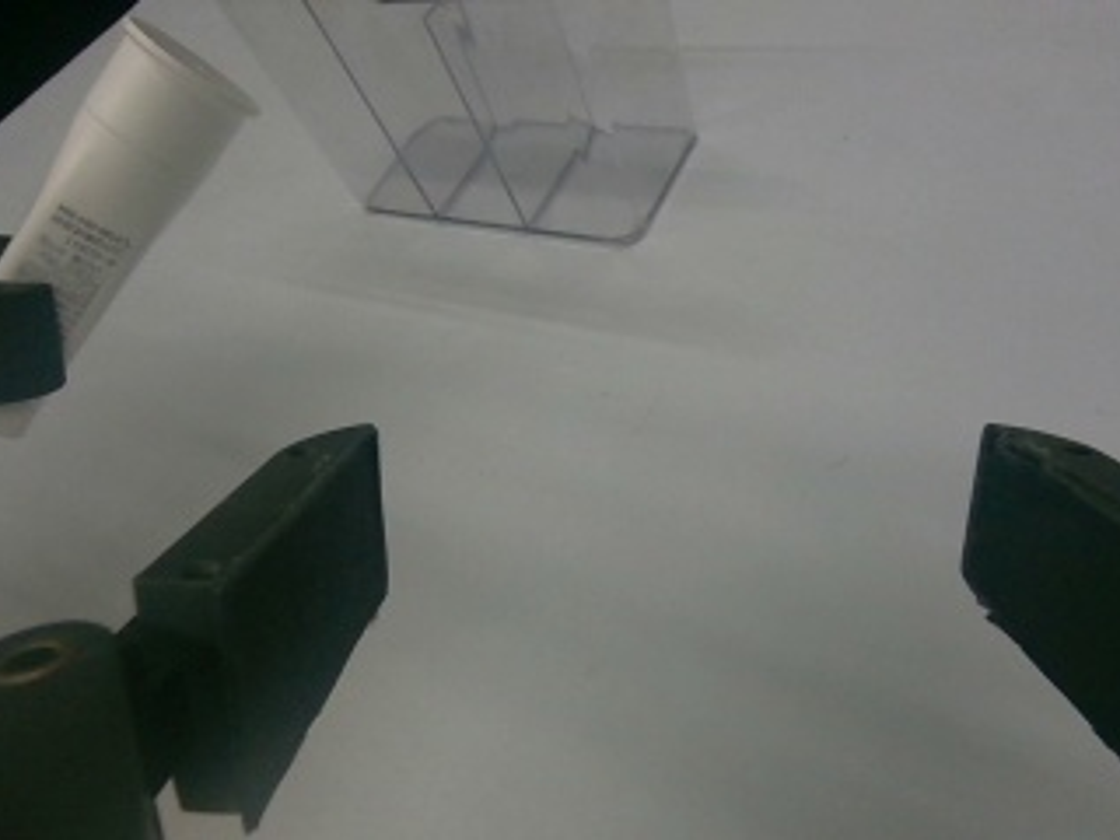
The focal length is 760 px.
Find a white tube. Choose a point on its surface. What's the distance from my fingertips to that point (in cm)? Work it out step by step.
Where the fingertips would meet: pixel (664, 463), depth ~ 11.2 cm
White tube: pixel (166, 110), depth ~ 14.5 cm
Forward = object depth - fingertip depth = 14.5 - 11.2 = 3.3 cm
Right of the fingertips ~ -9.3 cm
Down from the fingertips ~ -6.6 cm
Total distance = sqrt(forward**2 + right**2 + down**2) = sqrt(3.3**2 + (-9.3)**2 + (-6.6)**2) = 11.9 cm
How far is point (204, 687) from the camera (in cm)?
6.3
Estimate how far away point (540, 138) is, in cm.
22.3
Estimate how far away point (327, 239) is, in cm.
30.3
